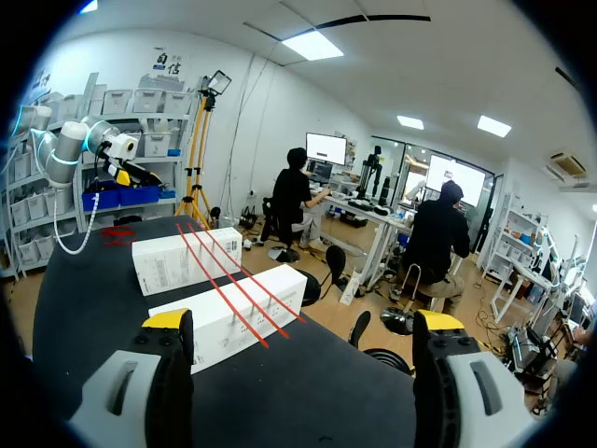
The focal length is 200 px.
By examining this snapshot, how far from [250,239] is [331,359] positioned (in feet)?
7.231

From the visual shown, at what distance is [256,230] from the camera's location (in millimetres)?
2707

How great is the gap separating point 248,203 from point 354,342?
281.4 centimetres

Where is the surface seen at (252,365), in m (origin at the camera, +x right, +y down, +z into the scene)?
(-0.085, 0.228, 0.263)

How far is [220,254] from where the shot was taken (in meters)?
0.447

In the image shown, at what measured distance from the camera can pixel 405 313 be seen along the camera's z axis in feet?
4.661

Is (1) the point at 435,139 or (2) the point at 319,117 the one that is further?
(1) the point at 435,139

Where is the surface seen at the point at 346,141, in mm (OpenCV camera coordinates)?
(518, -1049, 2169)

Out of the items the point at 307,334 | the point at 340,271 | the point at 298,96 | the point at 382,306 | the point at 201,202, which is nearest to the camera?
the point at 307,334

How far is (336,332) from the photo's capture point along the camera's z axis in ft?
4.206

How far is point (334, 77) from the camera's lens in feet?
8.371

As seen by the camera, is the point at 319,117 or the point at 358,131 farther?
the point at 358,131

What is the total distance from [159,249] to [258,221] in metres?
2.709

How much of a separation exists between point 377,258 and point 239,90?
2.738m

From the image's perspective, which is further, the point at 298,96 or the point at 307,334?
the point at 298,96

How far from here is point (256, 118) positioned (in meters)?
2.540

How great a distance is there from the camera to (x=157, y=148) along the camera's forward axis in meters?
1.297

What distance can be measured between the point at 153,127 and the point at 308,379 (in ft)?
6.572

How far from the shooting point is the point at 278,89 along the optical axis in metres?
2.555

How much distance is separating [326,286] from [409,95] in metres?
3.174

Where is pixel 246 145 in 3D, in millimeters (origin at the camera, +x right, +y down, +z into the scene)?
(-829, -1218, 2611)

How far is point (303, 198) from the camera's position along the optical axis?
187.3cm

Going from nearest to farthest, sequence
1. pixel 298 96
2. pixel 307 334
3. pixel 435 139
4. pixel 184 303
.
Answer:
pixel 184 303 < pixel 307 334 < pixel 298 96 < pixel 435 139
